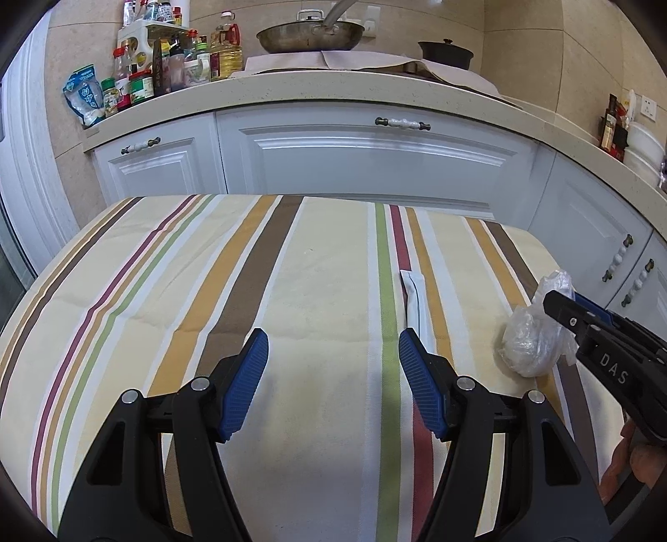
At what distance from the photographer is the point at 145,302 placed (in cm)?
19.1

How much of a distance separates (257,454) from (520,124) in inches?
28.81

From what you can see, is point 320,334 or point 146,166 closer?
point 320,334

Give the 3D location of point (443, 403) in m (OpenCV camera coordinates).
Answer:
(0.035, 0.043, 0.070)

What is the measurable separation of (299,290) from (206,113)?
0.454 meters

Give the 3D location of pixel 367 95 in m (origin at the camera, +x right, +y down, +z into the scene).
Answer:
(0.063, -0.332, 0.407)

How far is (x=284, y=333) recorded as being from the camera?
180 mm

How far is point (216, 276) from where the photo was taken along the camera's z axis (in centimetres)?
22.1

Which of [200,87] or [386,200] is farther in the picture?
[386,200]

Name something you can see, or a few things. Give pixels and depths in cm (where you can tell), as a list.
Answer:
- wok [310, 35]
- black lidded pot [446, 52]
- striped cloth [291, 292]: 21.0 cm

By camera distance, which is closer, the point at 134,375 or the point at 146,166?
the point at 134,375

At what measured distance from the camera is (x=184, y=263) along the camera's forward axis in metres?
0.233

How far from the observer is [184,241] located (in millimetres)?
262

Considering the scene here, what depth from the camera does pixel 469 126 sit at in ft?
1.490

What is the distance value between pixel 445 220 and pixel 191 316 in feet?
1.007

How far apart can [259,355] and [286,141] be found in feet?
1.596

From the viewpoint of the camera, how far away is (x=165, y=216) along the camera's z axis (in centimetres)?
30.7

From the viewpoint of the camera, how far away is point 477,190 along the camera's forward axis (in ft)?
1.871
